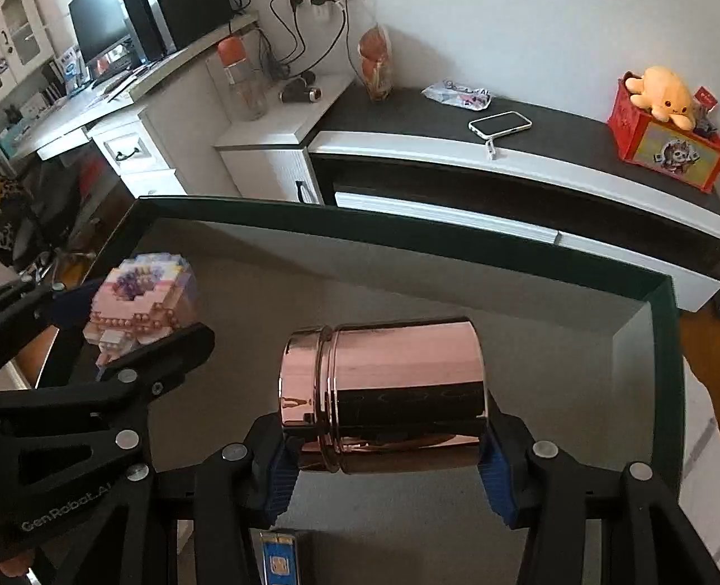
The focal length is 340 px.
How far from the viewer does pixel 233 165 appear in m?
0.899

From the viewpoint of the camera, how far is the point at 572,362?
0.132 metres

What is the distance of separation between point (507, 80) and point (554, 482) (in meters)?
1.020

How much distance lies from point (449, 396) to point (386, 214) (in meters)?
0.075

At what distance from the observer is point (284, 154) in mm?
802

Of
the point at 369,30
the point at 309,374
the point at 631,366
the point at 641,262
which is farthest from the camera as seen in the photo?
the point at 369,30

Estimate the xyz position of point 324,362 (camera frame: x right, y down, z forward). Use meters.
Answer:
(-0.009, 0.018, 0.088)

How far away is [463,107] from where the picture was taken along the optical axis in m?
0.798

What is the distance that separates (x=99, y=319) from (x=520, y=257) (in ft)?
0.568

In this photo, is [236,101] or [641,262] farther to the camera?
[236,101]

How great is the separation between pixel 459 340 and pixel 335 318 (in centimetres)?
8.6

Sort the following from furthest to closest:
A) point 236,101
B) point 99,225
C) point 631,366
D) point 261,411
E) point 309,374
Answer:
point 99,225
point 236,101
point 261,411
point 631,366
point 309,374

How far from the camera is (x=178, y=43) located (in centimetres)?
62.7

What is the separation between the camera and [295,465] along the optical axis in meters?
0.086

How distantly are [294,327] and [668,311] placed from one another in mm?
164

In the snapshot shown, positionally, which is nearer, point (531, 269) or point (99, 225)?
point (531, 269)

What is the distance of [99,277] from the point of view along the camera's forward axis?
0.154 m

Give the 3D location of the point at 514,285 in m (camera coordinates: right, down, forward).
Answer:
(0.062, -0.003, 0.130)

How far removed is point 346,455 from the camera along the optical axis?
3.27 inches

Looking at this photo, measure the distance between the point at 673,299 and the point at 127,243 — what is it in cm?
26.8

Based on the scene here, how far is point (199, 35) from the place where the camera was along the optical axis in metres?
0.672

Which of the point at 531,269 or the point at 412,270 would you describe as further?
the point at 412,270

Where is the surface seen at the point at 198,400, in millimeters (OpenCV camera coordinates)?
(-81, 53, 152)
